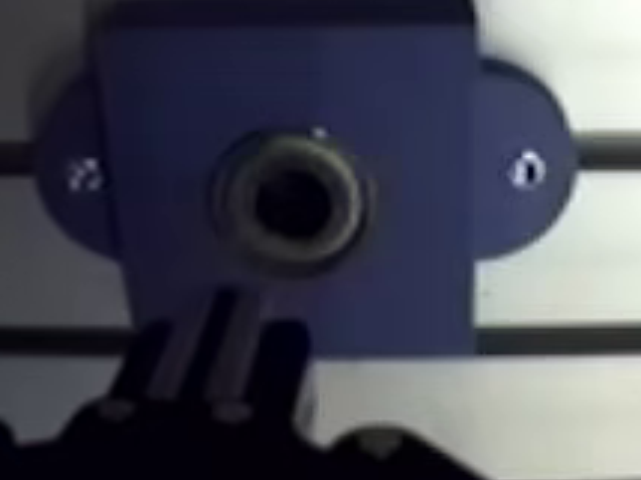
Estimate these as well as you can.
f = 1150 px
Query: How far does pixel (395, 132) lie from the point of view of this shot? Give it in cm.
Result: Approximately 22 cm.
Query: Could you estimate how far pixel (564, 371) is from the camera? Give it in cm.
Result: Approximately 28 cm.
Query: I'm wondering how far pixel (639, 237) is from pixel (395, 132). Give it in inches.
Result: Approximately 3 in.
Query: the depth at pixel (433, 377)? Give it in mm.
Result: Approximately 279 mm.
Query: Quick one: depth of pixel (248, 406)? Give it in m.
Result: Approximately 0.14 m.
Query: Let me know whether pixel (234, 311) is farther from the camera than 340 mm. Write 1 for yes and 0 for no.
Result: 0
